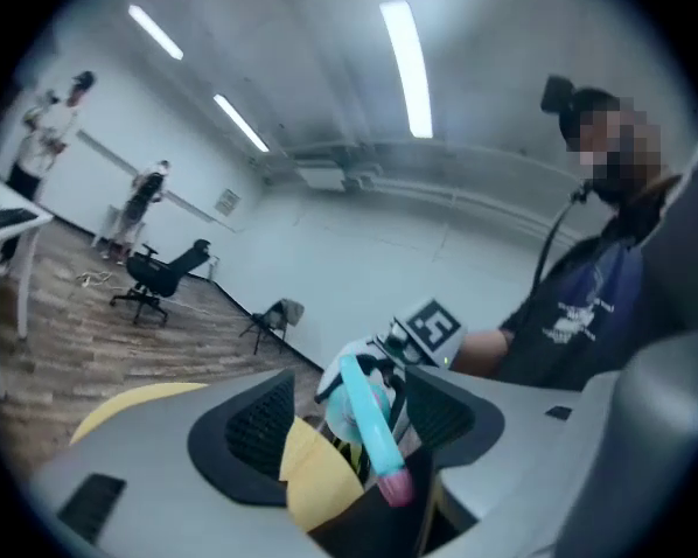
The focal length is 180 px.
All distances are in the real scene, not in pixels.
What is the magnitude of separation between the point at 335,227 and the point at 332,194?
0.88m

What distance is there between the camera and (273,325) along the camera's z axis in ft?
7.27

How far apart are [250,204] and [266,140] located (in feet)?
6.18

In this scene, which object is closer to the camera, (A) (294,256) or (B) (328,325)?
(B) (328,325)

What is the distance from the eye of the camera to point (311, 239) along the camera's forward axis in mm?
3312

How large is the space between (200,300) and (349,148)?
385.3 cm

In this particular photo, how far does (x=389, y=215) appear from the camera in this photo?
2.87m

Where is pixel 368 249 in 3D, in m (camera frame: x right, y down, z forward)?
(0.312, -0.485, 2.822)

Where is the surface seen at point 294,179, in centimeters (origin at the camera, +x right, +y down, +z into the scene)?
(-136.7, -251.1, 398.8)

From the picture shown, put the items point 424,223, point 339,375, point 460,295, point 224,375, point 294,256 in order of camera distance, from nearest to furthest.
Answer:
point 339,375 < point 224,375 < point 460,295 < point 424,223 < point 294,256

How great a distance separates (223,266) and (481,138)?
19.542 ft

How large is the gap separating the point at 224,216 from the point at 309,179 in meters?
2.45

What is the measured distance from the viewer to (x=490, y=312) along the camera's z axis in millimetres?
1932

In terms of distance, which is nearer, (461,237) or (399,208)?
(461,237)

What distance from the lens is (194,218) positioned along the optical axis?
317.8cm

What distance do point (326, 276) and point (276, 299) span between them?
44.18 inches

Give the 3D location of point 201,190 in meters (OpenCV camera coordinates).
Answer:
(-3.315, -1.978, 3.036)

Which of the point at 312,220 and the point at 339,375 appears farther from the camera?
the point at 312,220

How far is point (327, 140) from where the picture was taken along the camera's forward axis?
2719mm

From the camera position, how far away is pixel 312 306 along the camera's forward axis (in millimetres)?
2884

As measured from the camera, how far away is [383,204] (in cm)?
297.6

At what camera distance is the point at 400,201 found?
287.3 cm

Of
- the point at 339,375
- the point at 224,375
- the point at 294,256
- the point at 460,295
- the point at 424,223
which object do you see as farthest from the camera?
the point at 294,256
